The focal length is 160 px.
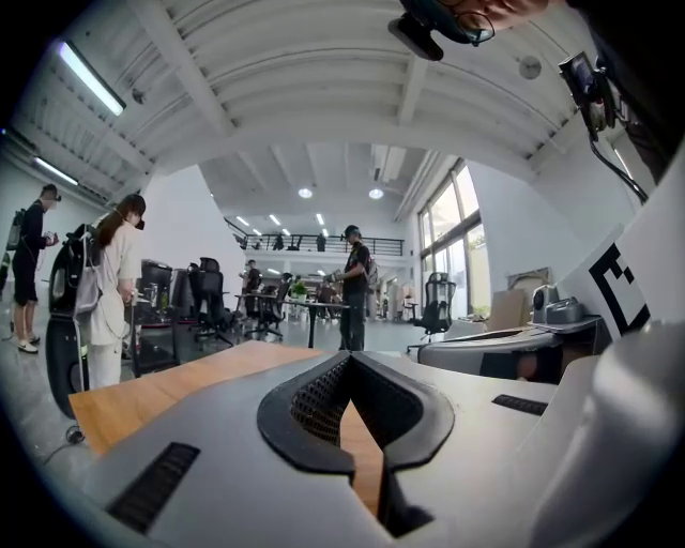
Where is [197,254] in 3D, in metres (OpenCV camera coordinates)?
(-3.142, -0.399, 2.723)

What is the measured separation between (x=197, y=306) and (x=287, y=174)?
18.123ft

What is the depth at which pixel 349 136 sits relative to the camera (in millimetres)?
1273

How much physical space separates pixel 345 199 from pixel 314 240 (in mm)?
2089

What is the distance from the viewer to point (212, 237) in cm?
321.0

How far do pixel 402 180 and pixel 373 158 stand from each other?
155.8 centimetres

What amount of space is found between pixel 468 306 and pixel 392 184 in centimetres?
465.8

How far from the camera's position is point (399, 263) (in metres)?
5.880

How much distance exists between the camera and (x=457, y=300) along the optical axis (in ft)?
11.122

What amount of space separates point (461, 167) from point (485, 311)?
135.99 inches

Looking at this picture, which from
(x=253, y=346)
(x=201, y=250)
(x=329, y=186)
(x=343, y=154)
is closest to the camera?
(x=253, y=346)

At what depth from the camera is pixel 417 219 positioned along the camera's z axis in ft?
18.642

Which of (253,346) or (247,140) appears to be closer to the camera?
(253,346)

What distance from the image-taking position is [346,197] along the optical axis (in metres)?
6.186

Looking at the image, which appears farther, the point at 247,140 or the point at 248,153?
the point at 248,153

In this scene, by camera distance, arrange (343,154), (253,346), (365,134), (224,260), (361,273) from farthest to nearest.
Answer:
(343,154), (224,260), (361,273), (365,134), (253,346)

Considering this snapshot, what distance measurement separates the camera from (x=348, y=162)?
4.706 meters

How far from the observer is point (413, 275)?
17.459 feet

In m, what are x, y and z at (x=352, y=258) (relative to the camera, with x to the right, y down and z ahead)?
(0.094, -0.181, 2.009)

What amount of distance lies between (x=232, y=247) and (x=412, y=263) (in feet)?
19.223

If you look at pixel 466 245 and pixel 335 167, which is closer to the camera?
pixel 466 245

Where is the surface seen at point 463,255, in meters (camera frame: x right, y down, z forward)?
(2.750, -0.409, 3.244)

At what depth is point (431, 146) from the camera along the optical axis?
1.253 meters
